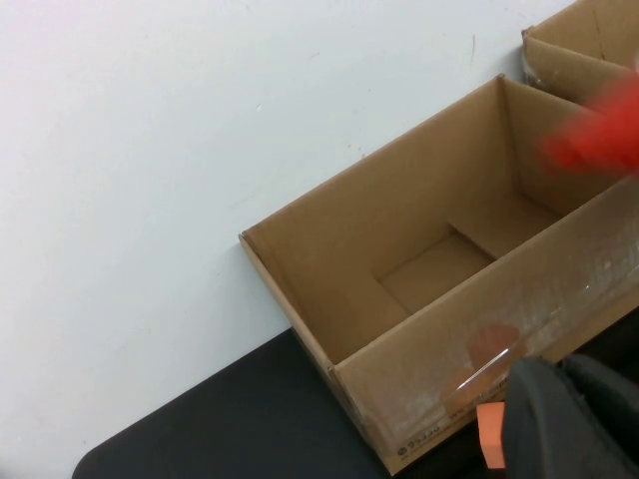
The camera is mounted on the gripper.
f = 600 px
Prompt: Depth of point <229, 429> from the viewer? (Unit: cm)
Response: 59.3cm.

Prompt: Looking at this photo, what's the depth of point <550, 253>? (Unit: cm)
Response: 43.4cm.

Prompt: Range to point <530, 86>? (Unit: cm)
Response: 60.6cm.

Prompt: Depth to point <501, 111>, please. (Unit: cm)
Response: 61.9cm.

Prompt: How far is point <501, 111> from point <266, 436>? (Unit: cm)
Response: 39.9cm.

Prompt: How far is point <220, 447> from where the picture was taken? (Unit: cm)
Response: 58.1cm.

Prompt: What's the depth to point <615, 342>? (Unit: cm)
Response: 52.5cm.

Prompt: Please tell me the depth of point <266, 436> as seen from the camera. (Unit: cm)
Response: 57.0cm.

